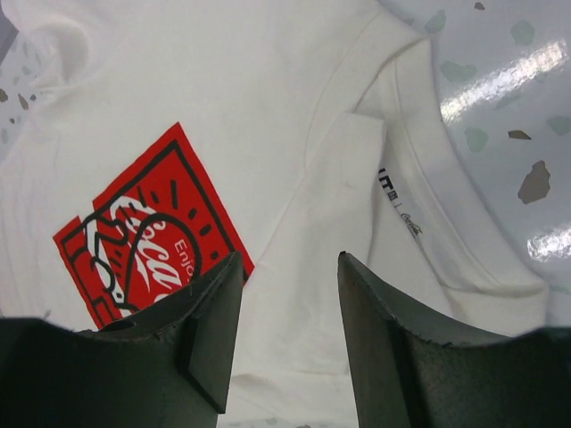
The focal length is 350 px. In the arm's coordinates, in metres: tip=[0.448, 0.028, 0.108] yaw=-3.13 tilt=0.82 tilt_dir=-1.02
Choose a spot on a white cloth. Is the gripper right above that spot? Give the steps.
White cloth: at (264, 80)
Where the gripper would land: (359, 221)
Error right in the image ~ -0.068 m
Error up in the image ~ 0.093 m
Image right, in the arm's axes = (cos(yaw), sin(yaw)) = (cos(-3.13), sin(-3.13)) = (-1.000, -0.012)
Image up, in the arm's axes = (-sin(yaw), cos(yaw)) = (0.012, -1.000)
Move = error right * image right + error up * image up = -0.068 * (-1.000, -0.012) + 0.093 * (0.012, -1.000) = (0.069, -0.092) m
New position = tip + move = (0.448, 0.028) + (0.069, -0.092) = (0.517, -0.064) m
Length of the move = sqrt(0.069**2 + (-0.092)**2) = 0.115 m
Lined up (within 0.02 m)? 0.115 >= 0.02, so no
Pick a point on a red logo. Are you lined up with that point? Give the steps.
Red logo: at (159, 227)
Where the gripper would land: (359, 221)
Error right in the image ~ -0.186 m
Error up in the image ~ -0.023 m
Image right, in the arm's axes = (cos(yaw), sin(yaw)) = (cos(-3.13), sin(-3.13)) = (-1.000, -0.012)
Image up, in the arm's axes = (-sin(yaw), cos(yaw)) = (0.012, -1.000)
Move = error right * image right + error up * image up = -0.186 * (-1.000, -0.012) + (-0.023) * (0.012, -1.000) = (0.186, 0.025) m
New position = tip + move = (0.448, 0.028) + (0.186, 0.025) = (0.634, 0.053) m
Length of the move = sqrt(0.186**2 + 0.025**2) = 0.188 m
Lined up (within 0.02 m)? 0.188 >= 0.02, so no
